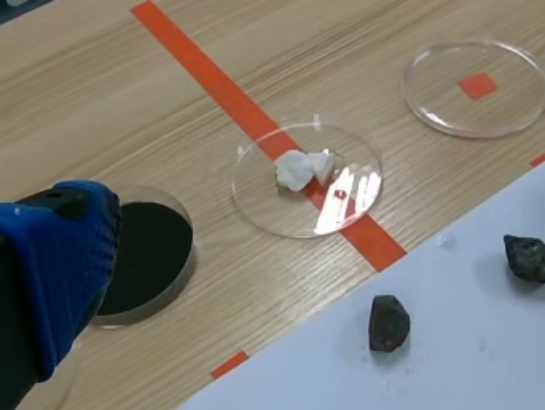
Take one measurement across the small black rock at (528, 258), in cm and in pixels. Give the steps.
Physical size ≈ 2.1 cm
Endpoints: (526, 280), (531, 239)
Apparent size = √((531 − 526)² + (280 − 239)²) = 41 px
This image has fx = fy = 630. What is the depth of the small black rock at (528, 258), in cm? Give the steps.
Depth = focal length × physical size ÷ apparent size = 630 × 2.1 ÷ 41 = 32.3 cm
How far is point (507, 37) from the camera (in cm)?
43.7
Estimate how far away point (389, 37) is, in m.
0.452
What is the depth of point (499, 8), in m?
0.457
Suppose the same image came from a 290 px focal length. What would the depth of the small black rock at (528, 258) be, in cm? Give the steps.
Depth = focal length × physical size ÷ apparent size = 290 × 2.1 ÷ 41 = 14.9 cm
